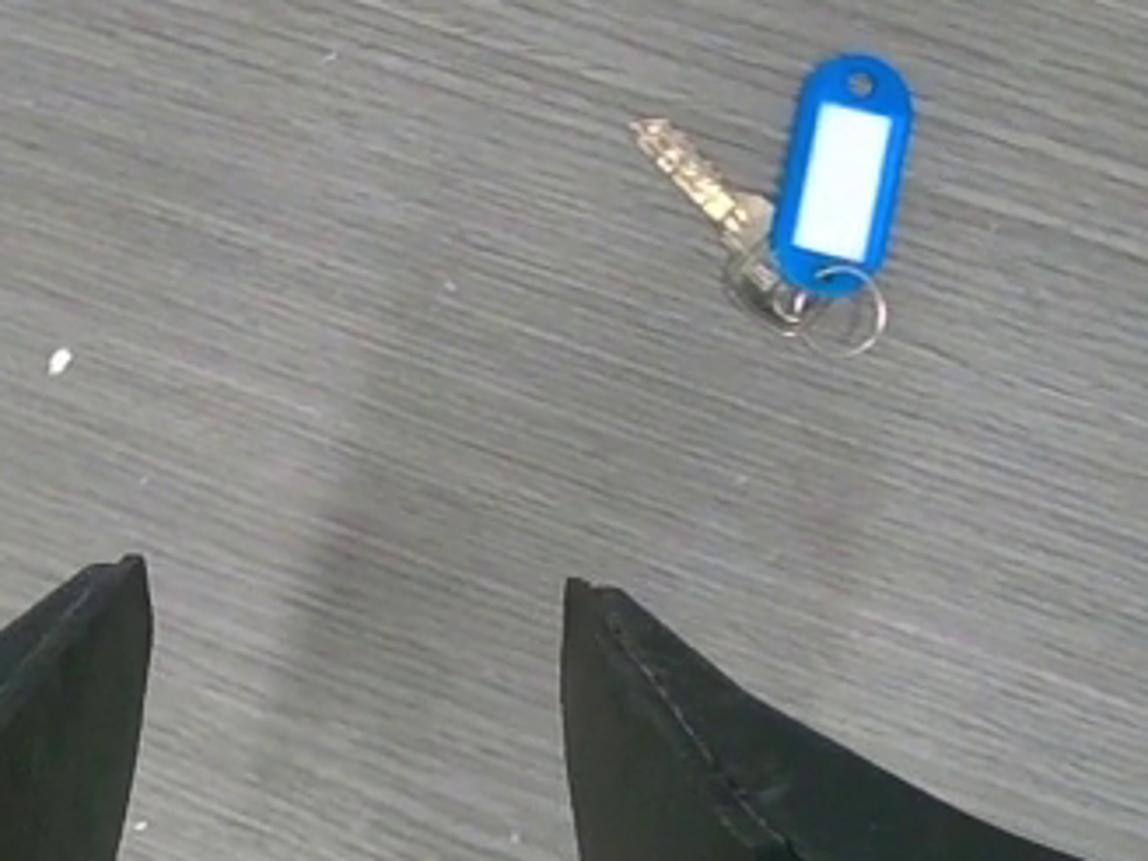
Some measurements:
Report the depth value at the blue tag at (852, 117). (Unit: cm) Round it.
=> Somewhere near 27 cm.
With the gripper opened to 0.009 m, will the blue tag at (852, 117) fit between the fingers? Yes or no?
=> no
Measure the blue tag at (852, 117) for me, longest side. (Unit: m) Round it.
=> 0.05 m, roughly.
